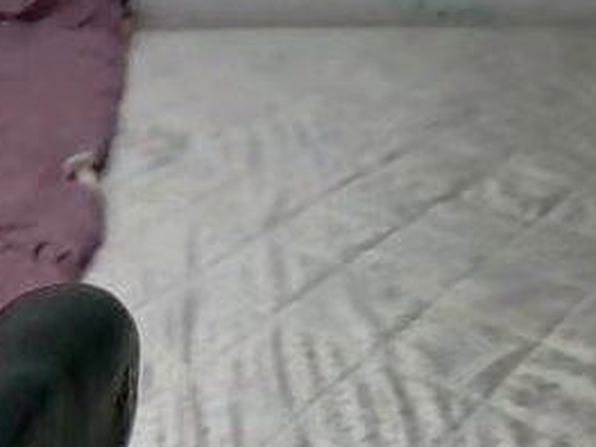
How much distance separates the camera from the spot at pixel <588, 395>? around 0.652 meters
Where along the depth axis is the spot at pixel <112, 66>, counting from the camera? around 1.146 meters
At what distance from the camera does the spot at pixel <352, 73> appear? around 1.198 meters
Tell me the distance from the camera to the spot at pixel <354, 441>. around 0.613 meters
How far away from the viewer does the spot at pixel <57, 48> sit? around 1.148 meters
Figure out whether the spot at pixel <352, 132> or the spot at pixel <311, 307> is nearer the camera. the spot at pixel <311, 307>
